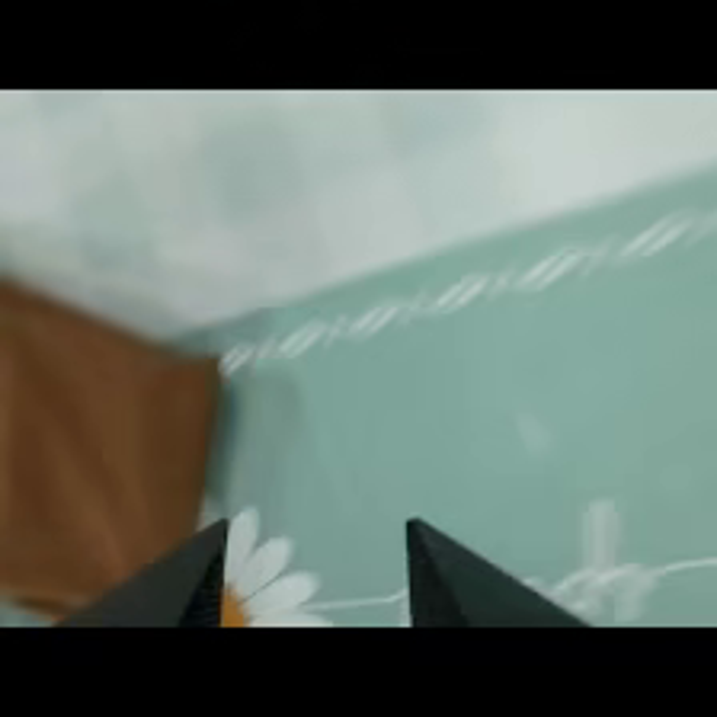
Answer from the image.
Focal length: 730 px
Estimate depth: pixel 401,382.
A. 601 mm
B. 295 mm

B. 295 mm

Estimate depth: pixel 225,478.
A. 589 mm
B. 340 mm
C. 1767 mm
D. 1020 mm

B. 340 mm

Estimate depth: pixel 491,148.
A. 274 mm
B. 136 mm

A. 274 mm

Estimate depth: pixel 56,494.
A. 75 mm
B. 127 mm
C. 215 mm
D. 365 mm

D. 365 mm

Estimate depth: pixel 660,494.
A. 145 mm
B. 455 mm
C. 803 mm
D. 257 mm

D. 257 mm

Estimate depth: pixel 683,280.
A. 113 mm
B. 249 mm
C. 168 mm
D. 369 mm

B. 249 mm

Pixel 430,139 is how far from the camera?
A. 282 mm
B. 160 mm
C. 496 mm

A. 282 mm

